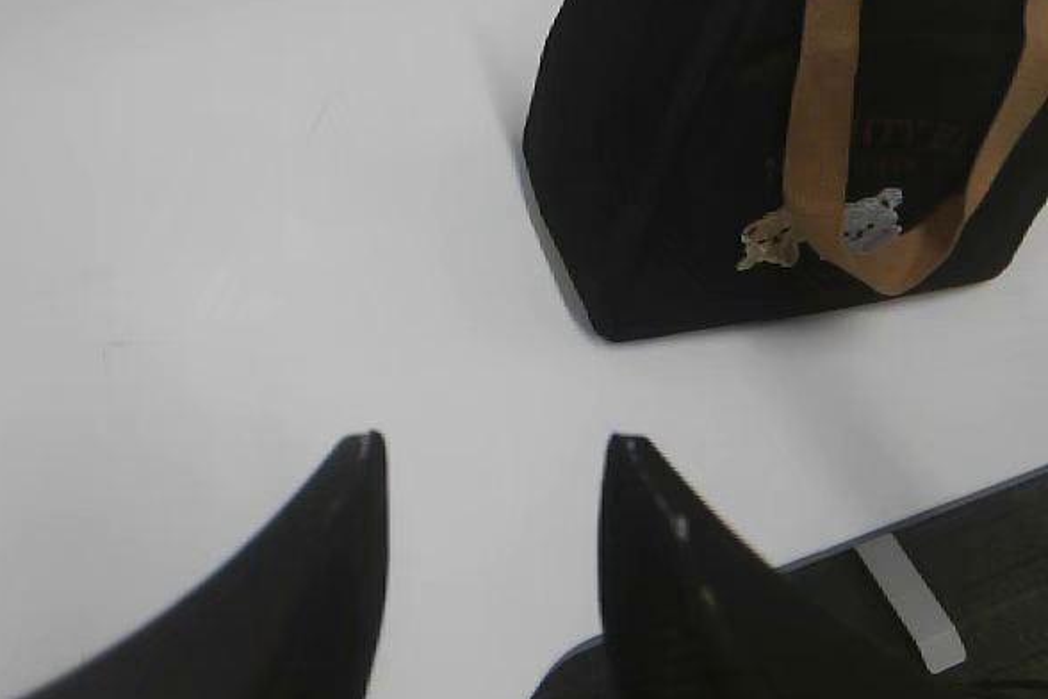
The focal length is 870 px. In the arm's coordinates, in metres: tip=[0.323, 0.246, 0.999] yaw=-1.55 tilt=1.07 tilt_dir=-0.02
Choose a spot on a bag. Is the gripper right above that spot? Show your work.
Bag: at (674, 131)
Spot straight below the gripper: below the picture
Error right in the picture ≈ 0.059 m
Error up in the picture ≈ 0.148 m
Picture right, in the arm's axes = (cos(yaw), sin(yaw)) = (cos(-1.55), sin(-1.55)) = (0.021, -1.000)
Picture up, in the arm's axes = (-sin(yaw), cos(yaw)) = (1.000, 0.021)
Move = error right × picture right + error up × picture up = 0.059 × (0.021, -1.000) + 0.148 × (1.000, 0.021) = (0.149, -0.056) m
New position = tip + move = (0.323, 0.246) + (0.149, -0.056) = (0.472, 0.190) m
Length of the move = √(0.149² + (-0.056)²) = 0.159 m
Lined up (within 0.02 m)? 0.159 ≥ 0.02, so no
